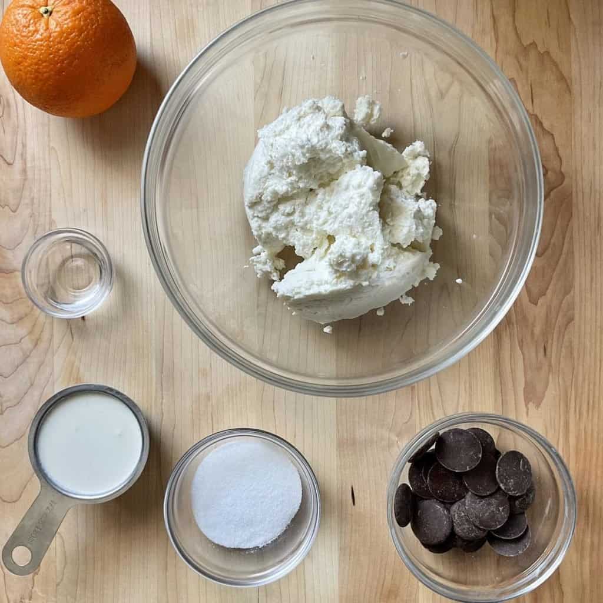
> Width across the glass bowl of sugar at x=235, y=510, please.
9.8 cm
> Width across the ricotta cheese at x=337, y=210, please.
12.5 cm
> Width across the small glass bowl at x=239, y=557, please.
9.7 cm
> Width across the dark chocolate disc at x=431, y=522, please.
2.8 cm
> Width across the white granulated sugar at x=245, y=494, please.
6.7 cm
